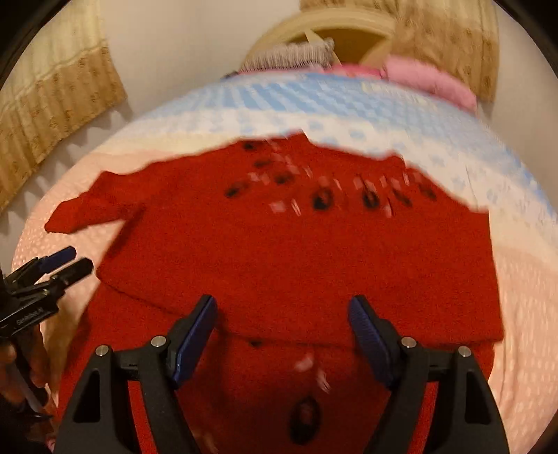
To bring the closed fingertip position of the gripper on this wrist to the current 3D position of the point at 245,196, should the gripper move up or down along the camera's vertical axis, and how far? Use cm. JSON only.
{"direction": "up", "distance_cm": 8.4}

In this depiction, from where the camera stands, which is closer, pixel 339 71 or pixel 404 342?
pixel 404 342

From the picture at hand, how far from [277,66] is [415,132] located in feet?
4.116

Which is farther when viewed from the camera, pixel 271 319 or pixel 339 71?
pixel 339 71

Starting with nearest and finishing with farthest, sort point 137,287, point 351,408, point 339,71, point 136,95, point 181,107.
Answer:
point 351,408, point 137,287, point 181,107, point 339,71, point 136,95

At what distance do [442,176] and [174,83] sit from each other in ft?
7.183

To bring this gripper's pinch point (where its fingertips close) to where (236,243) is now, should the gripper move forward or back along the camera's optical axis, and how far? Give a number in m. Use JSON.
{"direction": "forward", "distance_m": 0.048}

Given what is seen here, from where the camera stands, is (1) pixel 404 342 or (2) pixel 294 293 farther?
(2) pixel 294 293

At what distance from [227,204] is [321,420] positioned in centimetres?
20.5

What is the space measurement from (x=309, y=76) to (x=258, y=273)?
0.997 m

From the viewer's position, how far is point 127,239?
18.6cm

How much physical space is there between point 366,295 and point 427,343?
0.057m

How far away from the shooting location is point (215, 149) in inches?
12.10

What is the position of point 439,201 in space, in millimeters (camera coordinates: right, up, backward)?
(193, 49, -207)

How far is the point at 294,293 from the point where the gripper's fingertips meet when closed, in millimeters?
17

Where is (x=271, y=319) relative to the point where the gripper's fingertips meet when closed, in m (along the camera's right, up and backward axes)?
(-0.007, -0.014, -0.002)

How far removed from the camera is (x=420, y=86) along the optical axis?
2.262 ft

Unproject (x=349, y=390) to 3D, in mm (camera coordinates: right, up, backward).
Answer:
(41, -90, -102)

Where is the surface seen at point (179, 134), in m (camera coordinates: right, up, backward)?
(-0.226, 0.236, -0.395)

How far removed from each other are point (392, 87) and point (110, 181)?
1.078 m

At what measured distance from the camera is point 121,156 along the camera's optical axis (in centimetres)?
39.8

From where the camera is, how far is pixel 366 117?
0.389 m

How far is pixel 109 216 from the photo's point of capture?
23.5 centimetres

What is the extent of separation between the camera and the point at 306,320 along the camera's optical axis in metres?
0.130

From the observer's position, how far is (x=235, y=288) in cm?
14.8

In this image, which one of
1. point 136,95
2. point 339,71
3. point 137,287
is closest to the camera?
point 137,287

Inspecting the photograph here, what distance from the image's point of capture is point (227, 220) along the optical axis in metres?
0.197
